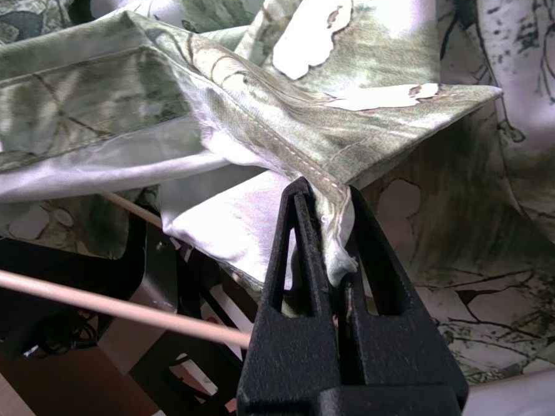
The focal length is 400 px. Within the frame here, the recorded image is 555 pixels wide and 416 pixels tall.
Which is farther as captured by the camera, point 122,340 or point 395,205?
point 122,340

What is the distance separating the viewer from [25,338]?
1.685 feet

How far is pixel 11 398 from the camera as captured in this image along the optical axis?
793 millimetres

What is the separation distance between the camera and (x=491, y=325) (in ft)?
0.688

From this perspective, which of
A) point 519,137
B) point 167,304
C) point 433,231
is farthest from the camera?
point 167,304

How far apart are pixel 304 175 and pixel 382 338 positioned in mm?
60

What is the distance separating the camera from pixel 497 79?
158 mm

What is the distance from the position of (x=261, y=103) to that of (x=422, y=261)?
4.79 inches

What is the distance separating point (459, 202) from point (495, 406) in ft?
0.466

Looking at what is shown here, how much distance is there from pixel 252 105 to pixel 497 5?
10.2cm

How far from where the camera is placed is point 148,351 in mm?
442

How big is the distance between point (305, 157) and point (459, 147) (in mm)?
86

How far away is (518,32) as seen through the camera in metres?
0.150

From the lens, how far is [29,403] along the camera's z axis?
0.811m

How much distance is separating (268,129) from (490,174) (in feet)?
0.332

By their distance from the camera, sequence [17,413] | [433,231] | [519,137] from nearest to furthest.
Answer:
1. [519,137]
2. [433,231]
3. [17,413]

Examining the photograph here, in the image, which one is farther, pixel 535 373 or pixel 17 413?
pixel 17 413

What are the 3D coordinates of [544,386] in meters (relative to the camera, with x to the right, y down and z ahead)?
(0.146, 0.097, 0.214)

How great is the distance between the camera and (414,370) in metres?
0.070

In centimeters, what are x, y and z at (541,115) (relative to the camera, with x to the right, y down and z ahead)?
(10.2, -3.6, 15.2)

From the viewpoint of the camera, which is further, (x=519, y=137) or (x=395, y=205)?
(x=395, y=205)

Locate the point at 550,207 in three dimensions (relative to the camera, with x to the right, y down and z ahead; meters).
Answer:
(0.115, 0.000, 0.164)

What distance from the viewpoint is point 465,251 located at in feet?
0.632
